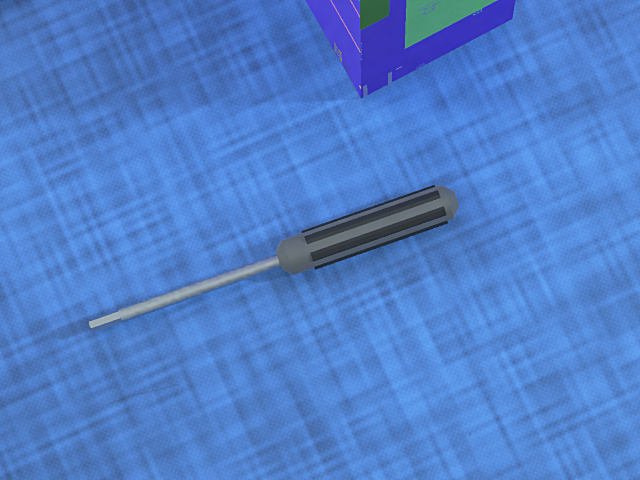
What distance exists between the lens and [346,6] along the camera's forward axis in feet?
2.810

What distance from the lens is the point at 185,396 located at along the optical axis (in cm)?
90.6

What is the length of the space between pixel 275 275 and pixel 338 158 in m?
0.043

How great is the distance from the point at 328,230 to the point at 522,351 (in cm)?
7.2

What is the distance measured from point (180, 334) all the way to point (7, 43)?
0.369 feet

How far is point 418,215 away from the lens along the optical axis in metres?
0.906

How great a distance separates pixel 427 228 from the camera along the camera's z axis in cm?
91.0

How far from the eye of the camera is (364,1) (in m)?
0.830

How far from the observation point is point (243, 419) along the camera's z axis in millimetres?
904

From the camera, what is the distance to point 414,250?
915mm

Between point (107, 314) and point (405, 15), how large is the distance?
136 mm

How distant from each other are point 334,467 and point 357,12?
150 millimetres

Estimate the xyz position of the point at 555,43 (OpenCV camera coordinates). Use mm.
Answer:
(76, -64, 930)

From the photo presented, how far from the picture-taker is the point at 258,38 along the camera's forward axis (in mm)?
932

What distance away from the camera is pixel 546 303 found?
91.0 cm

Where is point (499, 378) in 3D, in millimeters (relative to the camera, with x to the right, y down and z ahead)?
(57, 44, 905)

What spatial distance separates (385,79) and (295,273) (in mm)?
70

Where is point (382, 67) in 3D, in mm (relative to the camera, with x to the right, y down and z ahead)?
(20, -54, 905)
